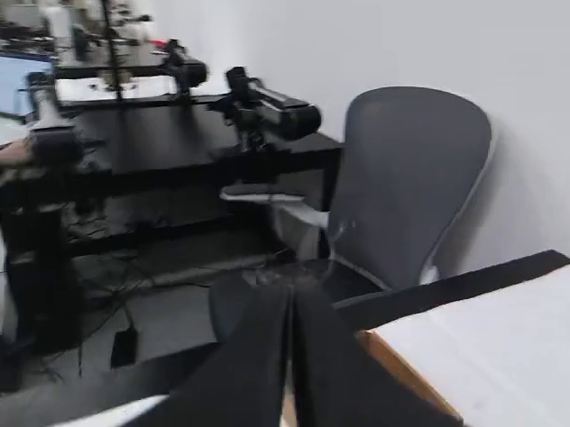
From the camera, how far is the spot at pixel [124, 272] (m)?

2.04 metres

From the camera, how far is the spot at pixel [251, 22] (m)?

1.94 metres

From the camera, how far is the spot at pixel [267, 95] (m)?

1.22 metres

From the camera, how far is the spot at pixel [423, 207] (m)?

1.01 metres

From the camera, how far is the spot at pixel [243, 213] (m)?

2.53 metres

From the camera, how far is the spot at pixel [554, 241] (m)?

0.89 metres

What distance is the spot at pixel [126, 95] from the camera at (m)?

2.03 metres

